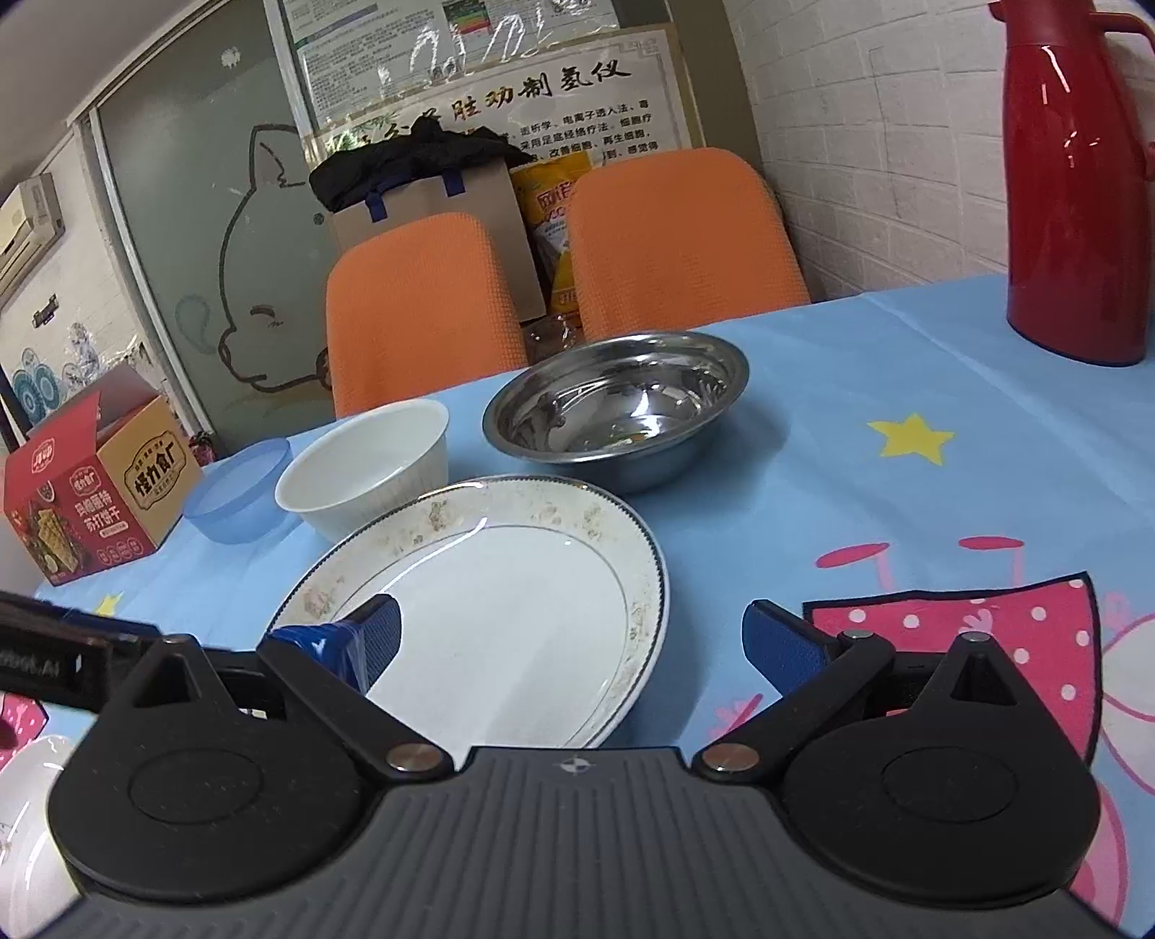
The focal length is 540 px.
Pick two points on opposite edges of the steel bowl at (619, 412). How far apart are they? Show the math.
True size ≈ 12.6 cm
Edges: (486, 437), (739, 395)
Size in pixels = √((739 - 486)² + (437 - 395)²) = 256 px
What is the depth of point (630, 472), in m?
0.25
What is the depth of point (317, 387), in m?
1.49
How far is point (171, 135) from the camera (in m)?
1.02
